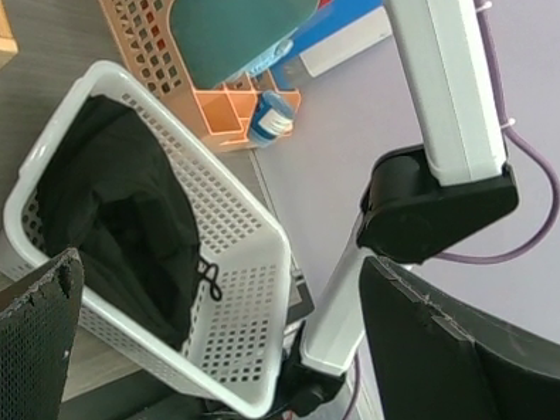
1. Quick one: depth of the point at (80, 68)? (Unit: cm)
Estimated at 68.5cm.
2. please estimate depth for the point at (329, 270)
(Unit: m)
I'd say 1.014m.
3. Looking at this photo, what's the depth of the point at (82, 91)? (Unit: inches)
The depth is 20.7in.
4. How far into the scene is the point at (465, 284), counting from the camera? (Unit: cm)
Close to 90.8cm.
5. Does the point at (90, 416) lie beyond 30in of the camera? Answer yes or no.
no
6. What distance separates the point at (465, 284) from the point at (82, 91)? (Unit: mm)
They're about 661mm apart.
